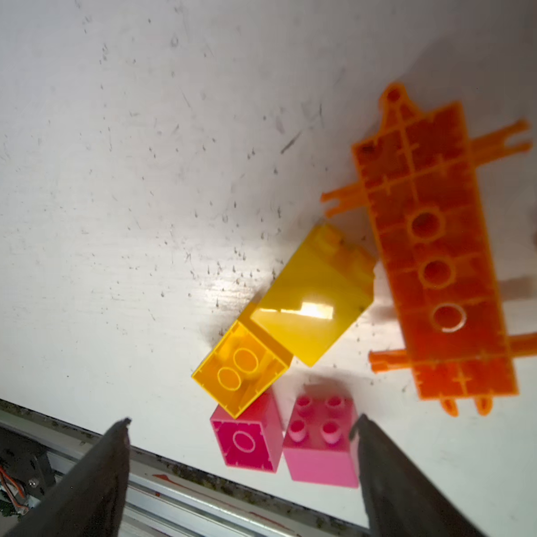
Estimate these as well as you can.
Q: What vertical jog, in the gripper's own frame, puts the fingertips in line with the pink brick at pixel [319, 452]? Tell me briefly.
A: It's 4.5 cm down in the gripper's frame.
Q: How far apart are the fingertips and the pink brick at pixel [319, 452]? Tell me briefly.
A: Something like 6.2 cm.
